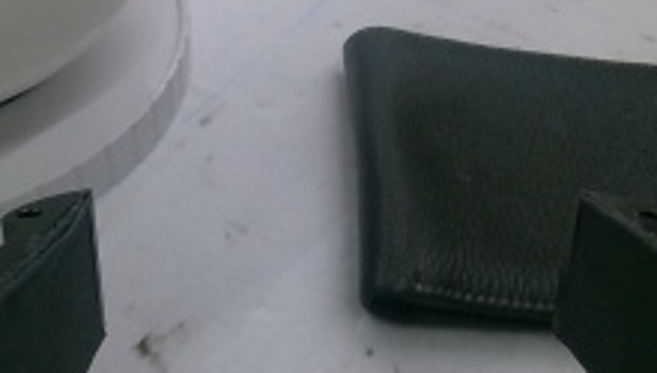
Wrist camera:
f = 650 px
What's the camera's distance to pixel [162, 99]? Looks like 7.2 in.
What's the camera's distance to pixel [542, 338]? Looks like 6.5 in.
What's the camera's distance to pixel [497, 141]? Looks like 7.4 in.
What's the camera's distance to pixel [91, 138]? Looks like 6.5 in.
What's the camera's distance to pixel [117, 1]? Looks like 5.9 in.
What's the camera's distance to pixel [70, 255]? Looks like 3.5 in.
